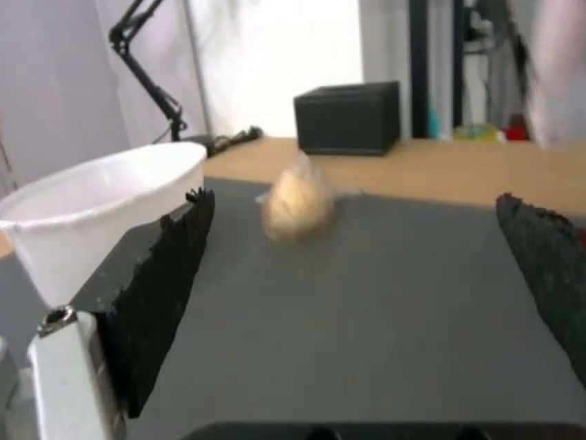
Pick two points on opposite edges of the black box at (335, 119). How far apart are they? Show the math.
Real span: about 22.0 cm
Edge pixels: (296, 121), (399, 118)
Span in pixels = sqrt((399 - 296)^2 + (121 - 118)^2) = 103 px
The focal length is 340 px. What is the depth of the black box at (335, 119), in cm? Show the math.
Depth = focal length * real span / span in pixels = 340 * 22.0 / 103 = 72.6 cm
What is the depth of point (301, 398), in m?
0.264
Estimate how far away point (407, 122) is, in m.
0.914
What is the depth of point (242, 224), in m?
0.517
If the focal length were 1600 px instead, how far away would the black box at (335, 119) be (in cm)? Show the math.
Depth = focal length * real span / span in pixels = 1600 * 22.0 / 103 = 341.7 cm
